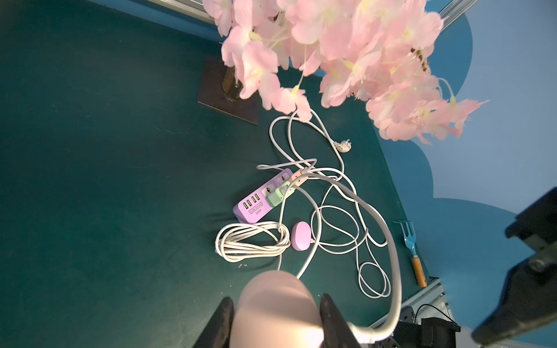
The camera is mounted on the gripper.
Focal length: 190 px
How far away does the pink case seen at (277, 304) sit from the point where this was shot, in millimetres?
About 77 mm from the camera.

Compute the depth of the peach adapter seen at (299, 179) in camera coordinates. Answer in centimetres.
It's 39.8 cm away.

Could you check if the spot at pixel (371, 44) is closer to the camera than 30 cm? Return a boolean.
True

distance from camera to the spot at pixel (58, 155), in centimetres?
Approximately 28.3 cm.

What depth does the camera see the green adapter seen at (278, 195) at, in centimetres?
Roughly 37.8 cm.

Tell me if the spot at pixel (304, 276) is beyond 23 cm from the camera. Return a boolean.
True

